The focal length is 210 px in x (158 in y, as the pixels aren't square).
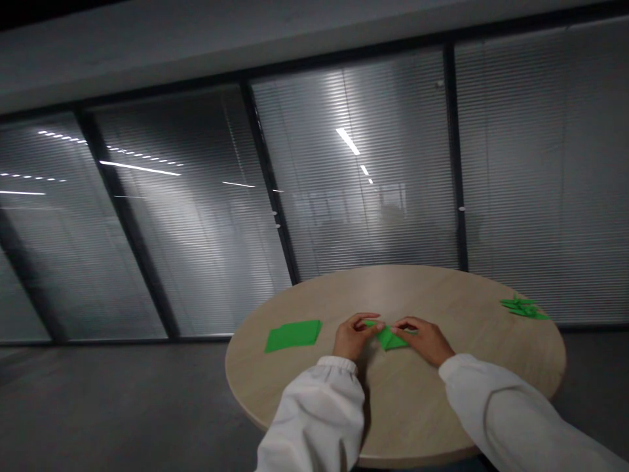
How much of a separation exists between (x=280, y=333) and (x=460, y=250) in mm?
1110

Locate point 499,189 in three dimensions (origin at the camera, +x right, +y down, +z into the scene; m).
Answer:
(1.022, -0.350, 0.967)

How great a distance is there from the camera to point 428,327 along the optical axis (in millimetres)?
350

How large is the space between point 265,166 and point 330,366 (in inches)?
52.48

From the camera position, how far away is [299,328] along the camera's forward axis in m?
0.59

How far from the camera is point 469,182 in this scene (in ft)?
3.36

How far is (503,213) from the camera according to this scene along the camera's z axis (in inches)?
38.66

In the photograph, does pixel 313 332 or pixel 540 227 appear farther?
pixel 540 227

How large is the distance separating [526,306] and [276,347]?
634mm

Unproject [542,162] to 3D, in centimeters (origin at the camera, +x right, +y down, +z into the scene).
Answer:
(121.2, -53.3, 87.0)

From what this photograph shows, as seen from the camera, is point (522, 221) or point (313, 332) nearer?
point (313, 332)

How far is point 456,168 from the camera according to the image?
998 millimetres

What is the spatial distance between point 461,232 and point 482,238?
5.49 inches

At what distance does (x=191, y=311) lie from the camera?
2219 millimetres

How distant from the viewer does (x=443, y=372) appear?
292 mm

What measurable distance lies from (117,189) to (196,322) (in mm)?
1585

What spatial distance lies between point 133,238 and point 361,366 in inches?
79.38

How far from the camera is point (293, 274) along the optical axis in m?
1.50

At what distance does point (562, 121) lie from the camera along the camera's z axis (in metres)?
0.80

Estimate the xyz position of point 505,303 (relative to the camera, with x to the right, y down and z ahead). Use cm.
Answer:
(52.4, 24.9, 47.4)
